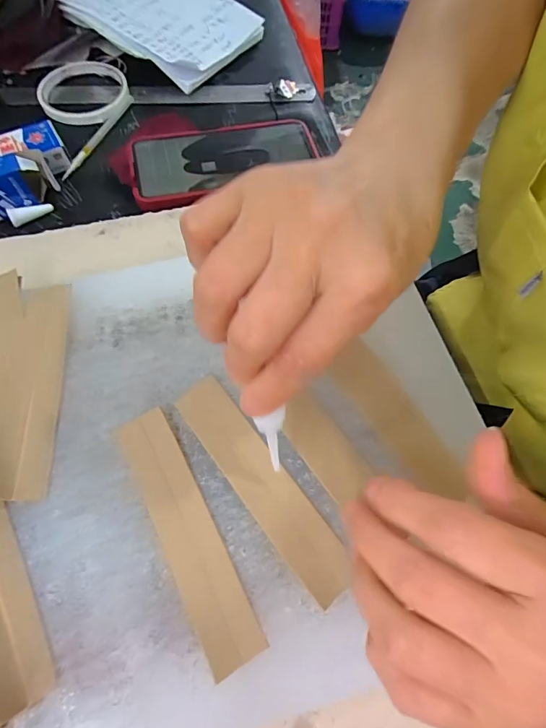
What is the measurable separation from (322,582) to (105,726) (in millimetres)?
109

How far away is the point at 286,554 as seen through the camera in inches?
7.73

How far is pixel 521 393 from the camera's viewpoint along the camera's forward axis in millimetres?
259

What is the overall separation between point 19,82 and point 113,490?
45.6cm

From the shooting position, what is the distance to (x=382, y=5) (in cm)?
174.1

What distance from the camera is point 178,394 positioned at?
23.3 cm

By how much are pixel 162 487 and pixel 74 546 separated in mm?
49

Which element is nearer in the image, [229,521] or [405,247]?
[405,247]

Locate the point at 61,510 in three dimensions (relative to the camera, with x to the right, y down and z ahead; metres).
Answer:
(-0.108, 0.075, 0.206)

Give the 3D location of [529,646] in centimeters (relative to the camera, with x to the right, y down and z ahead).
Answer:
(7.8, 8.6, 12.2)

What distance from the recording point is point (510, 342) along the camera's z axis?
10.23 inches

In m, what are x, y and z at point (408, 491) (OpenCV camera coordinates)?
(0.051, 0.048, 0.153)

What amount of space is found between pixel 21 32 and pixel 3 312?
33.2 cm

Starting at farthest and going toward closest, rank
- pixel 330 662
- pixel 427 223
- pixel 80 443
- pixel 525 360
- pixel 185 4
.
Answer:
pixel 185 4 → pixel 525 360 → pixel 80 443 → pixel 330 662 → pixel 427 223

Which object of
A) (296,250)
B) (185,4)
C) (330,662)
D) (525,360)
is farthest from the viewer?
(185,4)

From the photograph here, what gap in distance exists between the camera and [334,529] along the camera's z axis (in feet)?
0.665

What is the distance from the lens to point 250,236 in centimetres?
13.6

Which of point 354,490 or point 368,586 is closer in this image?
point 368,586

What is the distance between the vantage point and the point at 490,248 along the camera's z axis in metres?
0.277

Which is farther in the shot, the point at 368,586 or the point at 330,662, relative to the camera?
the point at 330,662

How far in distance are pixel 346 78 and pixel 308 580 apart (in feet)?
6.867

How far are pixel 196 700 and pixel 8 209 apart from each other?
36.8cm

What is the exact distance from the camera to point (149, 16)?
1.385 ft
